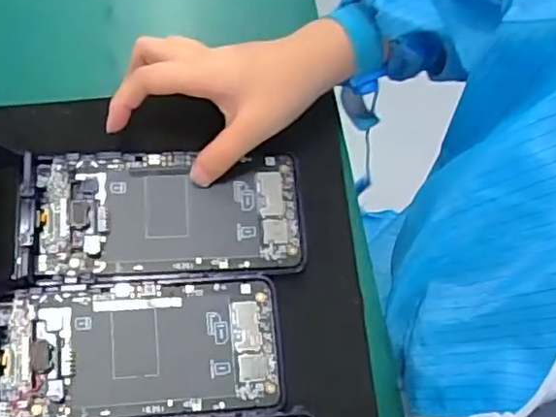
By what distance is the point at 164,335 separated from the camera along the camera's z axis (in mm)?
344

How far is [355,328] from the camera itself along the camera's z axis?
36.5 cm

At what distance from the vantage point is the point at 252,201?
37.8 cm

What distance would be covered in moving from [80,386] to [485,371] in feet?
0.689

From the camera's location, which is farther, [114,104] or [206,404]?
[114,104]

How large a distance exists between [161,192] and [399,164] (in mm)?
642

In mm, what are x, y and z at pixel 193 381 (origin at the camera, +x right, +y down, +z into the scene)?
(-47, 97, 335)

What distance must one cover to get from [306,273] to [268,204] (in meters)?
0.048

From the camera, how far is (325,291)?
366 mm

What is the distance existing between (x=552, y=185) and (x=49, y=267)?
0.861 feet

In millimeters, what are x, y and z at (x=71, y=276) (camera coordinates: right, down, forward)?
(-120, 40, 350)

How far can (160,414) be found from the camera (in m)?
0.326

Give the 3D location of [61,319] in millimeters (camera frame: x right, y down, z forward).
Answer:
(-123, 63, 338)

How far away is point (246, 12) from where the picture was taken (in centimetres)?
56.2

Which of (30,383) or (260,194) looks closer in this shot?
(30,383)

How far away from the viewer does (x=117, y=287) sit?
1.150 feet

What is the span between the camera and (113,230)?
0.360 m

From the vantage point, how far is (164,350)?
0.341m

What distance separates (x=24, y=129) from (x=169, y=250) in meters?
0.126

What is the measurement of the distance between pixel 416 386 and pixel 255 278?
0.115m

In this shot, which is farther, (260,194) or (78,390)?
(260,194)
